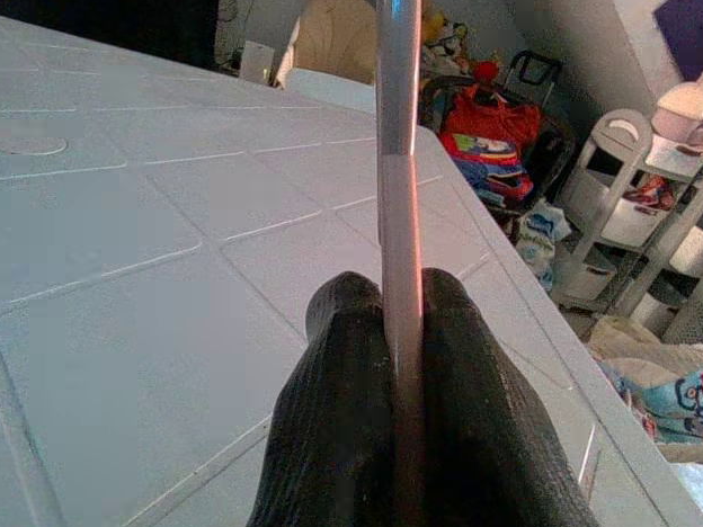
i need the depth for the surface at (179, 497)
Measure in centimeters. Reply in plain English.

The surface at (179, 497) sits 13.5cm from the camera.

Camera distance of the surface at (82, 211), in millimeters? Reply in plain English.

Seen from the camera, the surface at (82, 211) lies at a depth of 246mm.

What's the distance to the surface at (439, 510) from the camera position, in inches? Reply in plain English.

Looking through the camera, the surface at (439, 510) is about 2.5in away.

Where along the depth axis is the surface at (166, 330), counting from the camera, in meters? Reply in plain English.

The depth of the surface at (166, 330) is 0.191m.

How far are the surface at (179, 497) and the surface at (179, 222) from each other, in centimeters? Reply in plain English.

The distance from the surface at (179, 497) to the surface at (179, 222) is 16.5cm.

